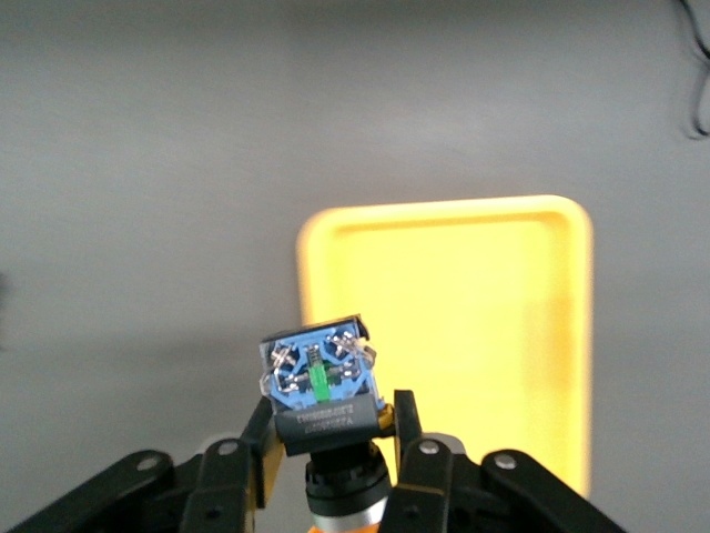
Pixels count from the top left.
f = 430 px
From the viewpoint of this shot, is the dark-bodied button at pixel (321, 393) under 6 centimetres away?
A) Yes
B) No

B

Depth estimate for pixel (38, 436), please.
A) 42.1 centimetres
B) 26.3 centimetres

A

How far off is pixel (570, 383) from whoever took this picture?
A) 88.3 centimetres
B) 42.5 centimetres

B

